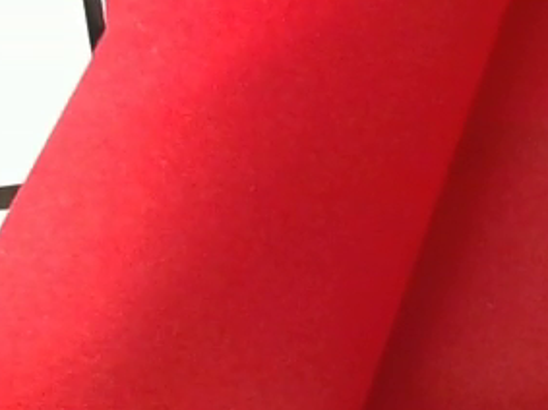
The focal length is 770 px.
Now find how far the surface at [105, 267] is from the paper at [363, 176]. I need it in metres. 0.033 meters.
how far away is the paper at [363, 176] from the camera in this shot
I need it in metres. 0.082 meters.
If I drew a straight line from the surface at [394, 153] to the surface at [316, 176], how long would it be, in metres? 0.009 meters.
How far apart are the surface at [502, 132] and the surface at [99, 89] in real space, point to point, in metres? 0.046 meters.
Estimate depth: the surface at [316, 176]. I need it in metres. 0.083 meters.
